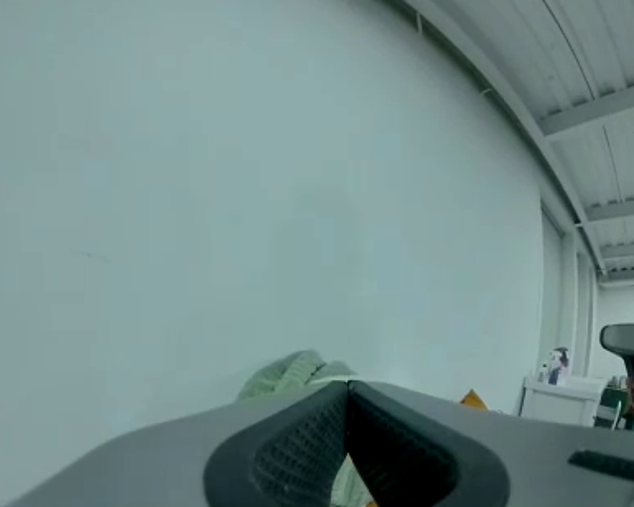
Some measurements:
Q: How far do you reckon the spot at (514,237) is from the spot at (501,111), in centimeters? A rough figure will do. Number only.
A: 112
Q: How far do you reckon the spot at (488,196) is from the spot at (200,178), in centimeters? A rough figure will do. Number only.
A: 142
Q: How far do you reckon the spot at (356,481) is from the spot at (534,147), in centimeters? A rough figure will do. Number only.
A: 274
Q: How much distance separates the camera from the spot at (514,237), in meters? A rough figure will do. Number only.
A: 1.34
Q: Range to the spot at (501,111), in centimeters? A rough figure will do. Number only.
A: 157
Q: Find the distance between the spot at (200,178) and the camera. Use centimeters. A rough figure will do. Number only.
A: 62
